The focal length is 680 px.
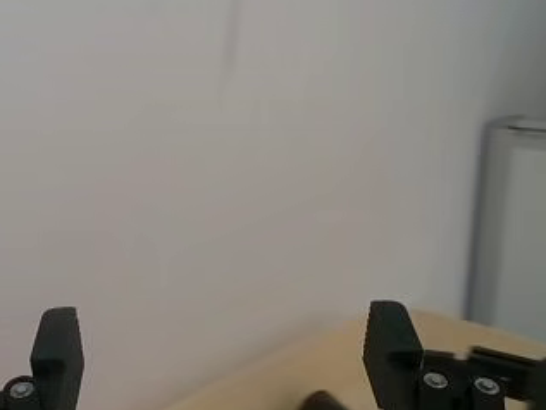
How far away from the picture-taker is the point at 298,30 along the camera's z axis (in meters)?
0.521

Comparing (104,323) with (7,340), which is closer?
(7,340)

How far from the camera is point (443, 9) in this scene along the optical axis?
0.656m

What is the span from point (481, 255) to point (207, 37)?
47.6 centimetres

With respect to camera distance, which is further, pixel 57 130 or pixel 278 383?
pixel 278 383

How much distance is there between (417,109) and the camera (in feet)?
2.178

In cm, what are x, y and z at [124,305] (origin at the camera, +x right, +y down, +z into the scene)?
(-10.3, 7.0, 46.2)

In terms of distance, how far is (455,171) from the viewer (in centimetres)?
74.8

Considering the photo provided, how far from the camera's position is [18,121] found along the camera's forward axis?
37.1cm

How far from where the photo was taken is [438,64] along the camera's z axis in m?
0.672

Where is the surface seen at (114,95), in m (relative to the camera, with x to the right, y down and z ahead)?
(-0.098, -0.067, 0.415)

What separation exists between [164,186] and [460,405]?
34.1cm

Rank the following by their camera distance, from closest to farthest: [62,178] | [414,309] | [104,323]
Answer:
[62,178] < [104,323] < [414,309]

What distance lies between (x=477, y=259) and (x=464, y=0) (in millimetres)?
293

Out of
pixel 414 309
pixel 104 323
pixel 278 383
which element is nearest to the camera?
pixel 104 323

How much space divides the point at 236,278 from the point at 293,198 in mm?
81

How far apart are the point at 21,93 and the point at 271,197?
0.753 feet

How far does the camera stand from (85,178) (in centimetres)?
41.3

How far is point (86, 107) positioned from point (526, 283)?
0.559 meters

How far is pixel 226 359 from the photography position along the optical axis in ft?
1.840

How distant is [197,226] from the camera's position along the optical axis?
49.5 cm

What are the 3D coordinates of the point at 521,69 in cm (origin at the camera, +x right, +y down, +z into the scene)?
(27.6, -15.1, 80.0)

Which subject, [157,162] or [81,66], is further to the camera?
[157,162]
